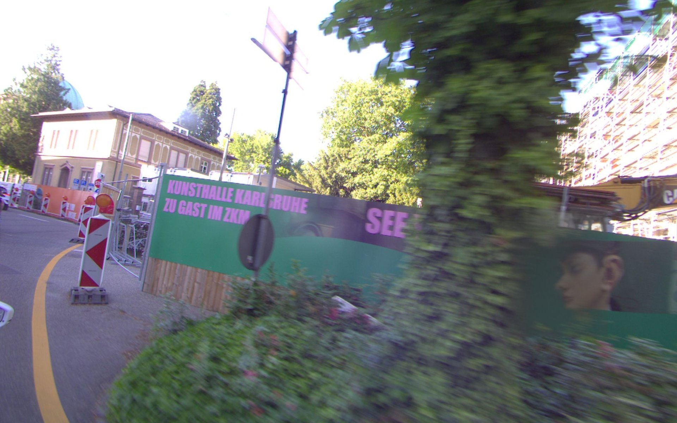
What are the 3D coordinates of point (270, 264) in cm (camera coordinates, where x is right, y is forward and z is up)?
(-98, 489, -59)

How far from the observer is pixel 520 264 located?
1924mm

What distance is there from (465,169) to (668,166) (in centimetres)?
2956

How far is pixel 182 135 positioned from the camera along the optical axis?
136 ft

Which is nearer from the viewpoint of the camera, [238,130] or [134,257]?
[134,257]

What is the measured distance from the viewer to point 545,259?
196cm

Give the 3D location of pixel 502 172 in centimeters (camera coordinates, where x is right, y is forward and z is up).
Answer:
(96, 205, 27)

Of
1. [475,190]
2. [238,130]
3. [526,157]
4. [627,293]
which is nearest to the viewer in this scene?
[526,157]

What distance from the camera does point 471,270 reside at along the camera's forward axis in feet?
6.21

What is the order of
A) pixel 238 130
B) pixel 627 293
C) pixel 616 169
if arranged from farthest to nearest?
1. pixel 238 130
2. pixel 616 169
3. pixel 627 293

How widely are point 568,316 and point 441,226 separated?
10.8 feet

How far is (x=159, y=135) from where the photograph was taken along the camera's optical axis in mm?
39557

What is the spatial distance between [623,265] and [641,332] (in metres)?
0.77

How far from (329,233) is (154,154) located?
133 ft

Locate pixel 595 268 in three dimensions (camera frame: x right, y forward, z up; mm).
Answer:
(3151, 4295, -558)

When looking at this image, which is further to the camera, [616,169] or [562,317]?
[616,169]

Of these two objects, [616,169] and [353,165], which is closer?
[616,169]

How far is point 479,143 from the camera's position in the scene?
2.04 m

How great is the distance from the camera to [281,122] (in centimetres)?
381

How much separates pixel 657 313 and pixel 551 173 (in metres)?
3.64

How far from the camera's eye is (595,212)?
5.71 metres

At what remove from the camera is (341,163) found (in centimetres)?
3685

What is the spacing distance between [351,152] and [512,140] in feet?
115
